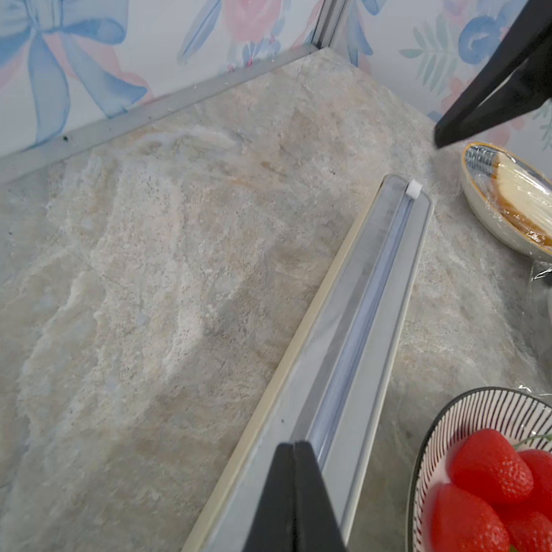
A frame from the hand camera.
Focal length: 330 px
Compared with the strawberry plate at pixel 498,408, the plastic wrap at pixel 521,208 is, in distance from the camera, farther.
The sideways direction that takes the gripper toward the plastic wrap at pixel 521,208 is right.
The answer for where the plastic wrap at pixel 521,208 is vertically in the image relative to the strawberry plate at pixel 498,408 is up.
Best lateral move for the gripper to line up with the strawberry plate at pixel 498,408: right.
